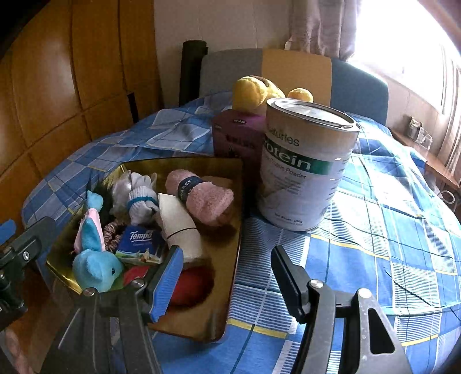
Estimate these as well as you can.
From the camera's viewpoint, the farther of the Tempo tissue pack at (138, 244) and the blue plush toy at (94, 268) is the Tempo tissue pack.
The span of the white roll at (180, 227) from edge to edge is 4.3 centimeters.
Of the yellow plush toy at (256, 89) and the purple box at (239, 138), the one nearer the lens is the yellow plush toy.
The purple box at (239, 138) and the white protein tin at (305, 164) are 13.2 centimeters apart.
